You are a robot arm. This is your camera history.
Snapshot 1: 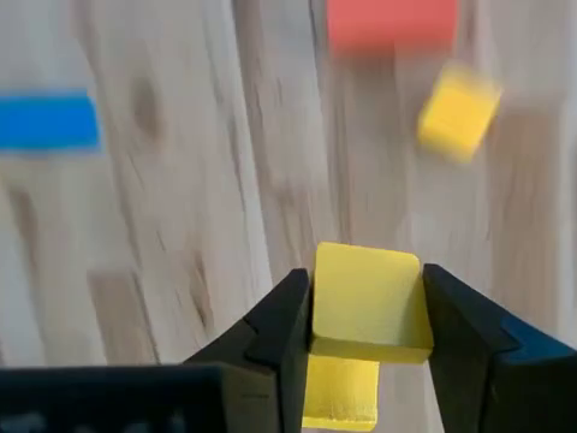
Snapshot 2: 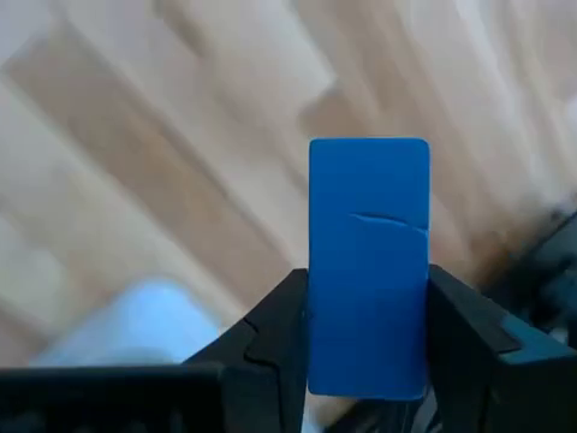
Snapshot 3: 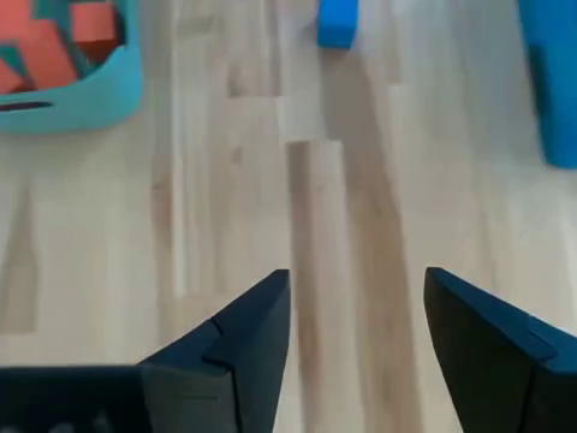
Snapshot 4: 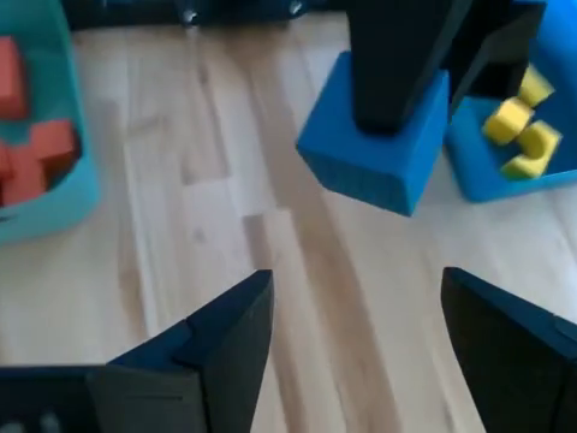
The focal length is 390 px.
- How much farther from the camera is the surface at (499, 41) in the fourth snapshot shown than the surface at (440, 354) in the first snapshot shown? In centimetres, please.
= 4.8
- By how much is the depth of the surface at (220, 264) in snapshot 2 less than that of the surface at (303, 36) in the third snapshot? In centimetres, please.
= 8.3
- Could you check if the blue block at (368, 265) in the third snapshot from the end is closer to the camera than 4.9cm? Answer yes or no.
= no
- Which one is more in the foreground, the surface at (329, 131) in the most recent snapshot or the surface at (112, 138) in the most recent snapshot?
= surface at (329, 131) in the most recent snapshot
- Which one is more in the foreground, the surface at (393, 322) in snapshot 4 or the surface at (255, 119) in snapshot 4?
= surface at (393, 322) in snapshot 4
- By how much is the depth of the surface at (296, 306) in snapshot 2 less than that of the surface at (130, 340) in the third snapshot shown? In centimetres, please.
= 20.8
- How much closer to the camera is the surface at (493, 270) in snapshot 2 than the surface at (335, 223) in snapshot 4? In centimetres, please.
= 6.0
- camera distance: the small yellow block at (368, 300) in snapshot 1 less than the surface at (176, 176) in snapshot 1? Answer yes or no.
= yes
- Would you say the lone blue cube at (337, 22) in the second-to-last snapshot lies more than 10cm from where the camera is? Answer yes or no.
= yes
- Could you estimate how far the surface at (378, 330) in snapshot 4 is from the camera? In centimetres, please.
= 32.7
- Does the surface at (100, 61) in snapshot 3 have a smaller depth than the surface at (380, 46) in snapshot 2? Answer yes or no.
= no
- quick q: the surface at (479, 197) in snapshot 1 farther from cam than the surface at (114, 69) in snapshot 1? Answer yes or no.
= no
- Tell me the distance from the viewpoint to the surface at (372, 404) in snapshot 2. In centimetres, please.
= 30.0
